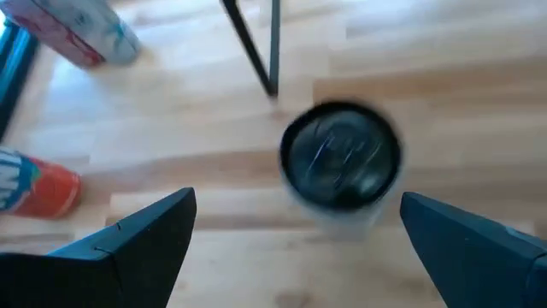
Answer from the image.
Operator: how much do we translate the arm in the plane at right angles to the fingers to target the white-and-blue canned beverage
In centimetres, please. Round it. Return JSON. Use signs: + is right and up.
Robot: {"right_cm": -25, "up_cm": 9}
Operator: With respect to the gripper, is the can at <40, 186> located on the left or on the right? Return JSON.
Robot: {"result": "left"}
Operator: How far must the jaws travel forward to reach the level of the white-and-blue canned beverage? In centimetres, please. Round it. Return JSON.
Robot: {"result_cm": 28}
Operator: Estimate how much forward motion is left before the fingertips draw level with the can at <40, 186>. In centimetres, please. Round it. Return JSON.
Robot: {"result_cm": 17}
